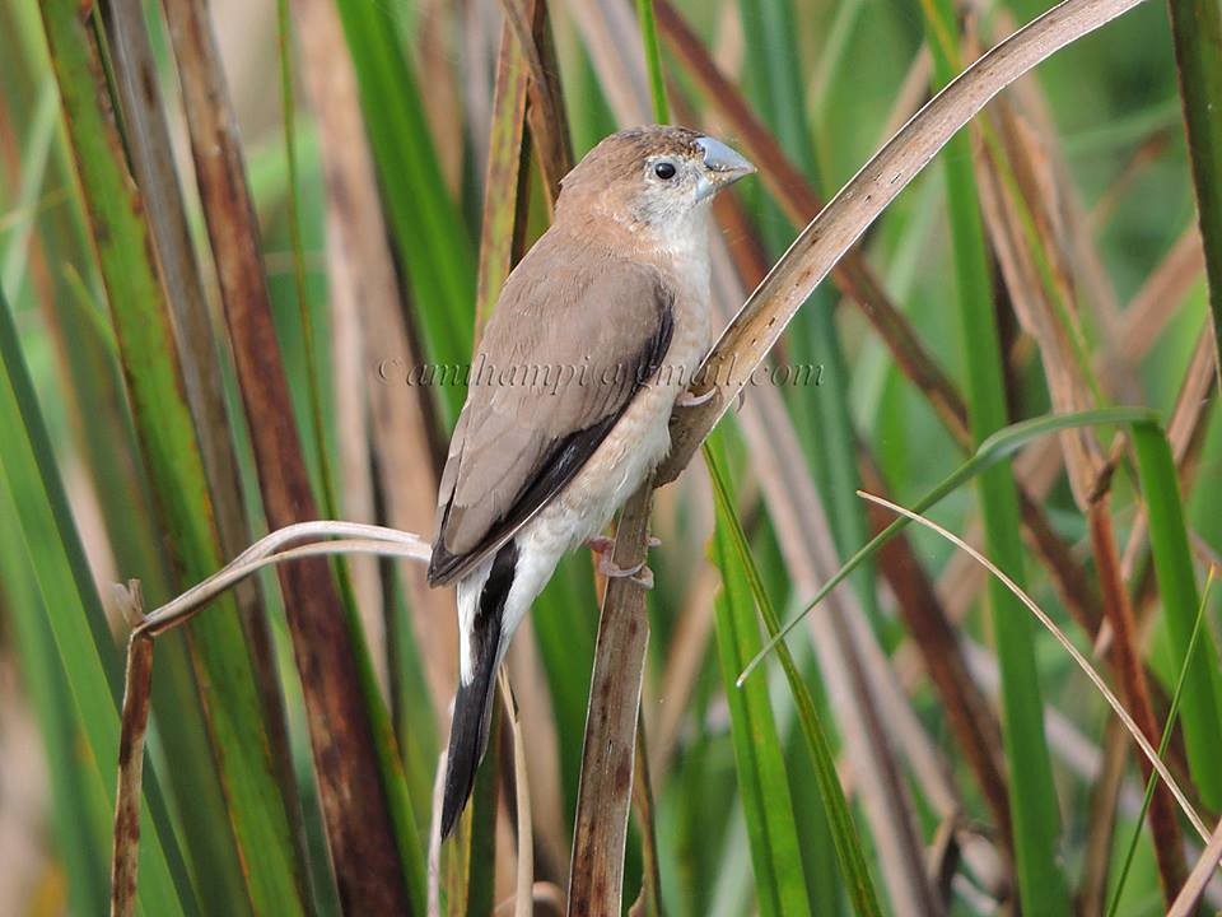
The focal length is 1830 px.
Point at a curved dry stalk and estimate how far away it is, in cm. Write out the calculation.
Position in the image: (1068, 648)
Edge pixels: (862, 490), (1208, 839)
Apparent size = √((1208 − 862)² + (839 − 490)²) = 491 px
Actual size ≈ 6.5 cm
Depth = focal length × actual size / apparent size = 1830 × 6.5 / 491 = 24.2 cm
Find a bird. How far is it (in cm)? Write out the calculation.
Position in the image: (570, 395)
Edge pixels: (443, 838), (677, 130)
Apparent size = √((677 − 443)² + (838 − 130)²) = 746 px
Actual size ≈ 11.3 cm
Depth = focal length × actual size / apparent size = 1830 × 11.3 / 746 = 27.7 cm
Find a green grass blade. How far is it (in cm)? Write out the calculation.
Position in the image: (956, 480)
Edge pixels: (738, 679), (1147, 408)
Apparent size = √((1147 − 738)² + (679 − 408)²) = 491 px
Actual size ≈ 6.1 cm
Depth = focal length × actual size / apparent size = 1830 × 6.1 / 491 = 22.7 cm
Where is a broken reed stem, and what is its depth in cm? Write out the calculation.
Position in the image: (1137, 690)
Edge pixels: (1095, 499), (1171, 901)
Apparent size = √((1171 − 1095)² + (901 − 499)²) = 409 px
Actual size ≈ 6.3 cm
Depth = focal length × actual size / apparent size = 1830 × 6.3 / 409 = 28.2 cm
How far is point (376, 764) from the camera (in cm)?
29.6
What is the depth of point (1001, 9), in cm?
30.8
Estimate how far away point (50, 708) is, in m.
0.32
